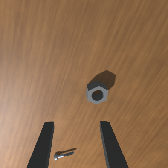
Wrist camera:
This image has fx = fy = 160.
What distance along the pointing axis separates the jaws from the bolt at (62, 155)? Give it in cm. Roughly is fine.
14 cm

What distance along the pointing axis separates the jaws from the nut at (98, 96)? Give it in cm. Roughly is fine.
14 cm

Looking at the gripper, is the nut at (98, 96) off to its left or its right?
right

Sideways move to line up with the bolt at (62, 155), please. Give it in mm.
27 mm to the left

